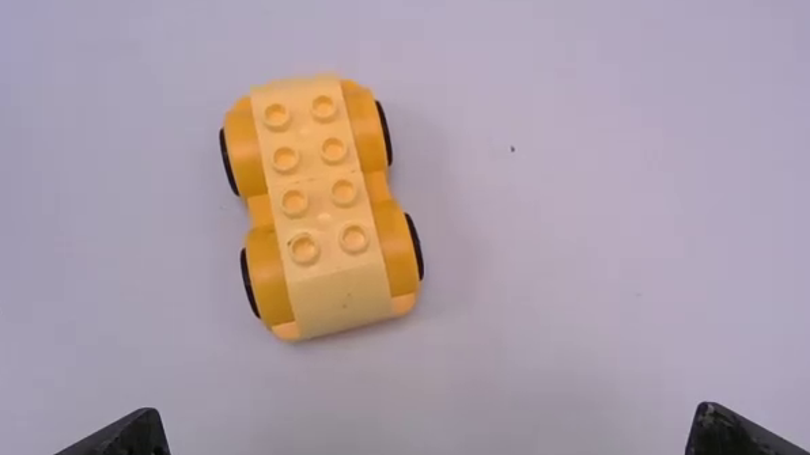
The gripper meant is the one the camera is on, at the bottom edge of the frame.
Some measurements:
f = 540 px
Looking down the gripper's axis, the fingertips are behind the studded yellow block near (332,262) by 8 cm.
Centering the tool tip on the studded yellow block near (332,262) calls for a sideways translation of 3 cm left.
